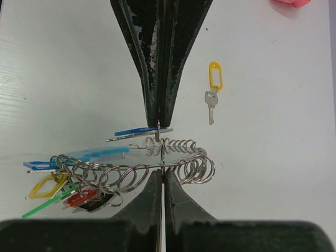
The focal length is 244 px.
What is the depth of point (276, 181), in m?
0.447
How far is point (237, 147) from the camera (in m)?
0.401
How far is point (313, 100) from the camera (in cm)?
55.2
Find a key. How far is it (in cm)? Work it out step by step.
Location: (210, 100)
Edge pixels: (211, 91), (211, 124)
Size in pixels = 124 - 91 = 33 px
Physical size ≈ 5.4 cm
Distance from the camera = focal length · physical size / size in pixels = 244 · 5.4 / 33 = 39.9 cm
